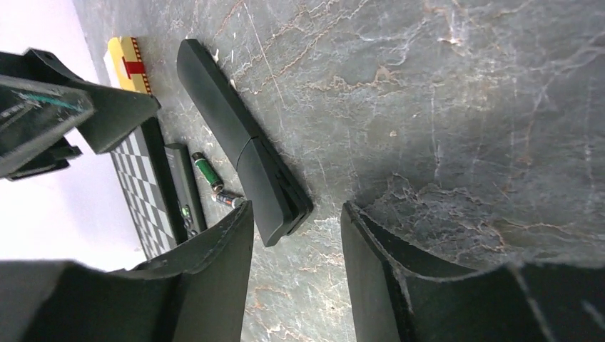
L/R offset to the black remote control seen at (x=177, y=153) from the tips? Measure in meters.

left by 0.12

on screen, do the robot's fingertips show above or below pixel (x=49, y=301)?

above

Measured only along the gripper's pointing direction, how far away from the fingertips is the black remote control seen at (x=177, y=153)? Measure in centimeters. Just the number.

12

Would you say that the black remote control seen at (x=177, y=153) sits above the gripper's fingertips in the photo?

yes

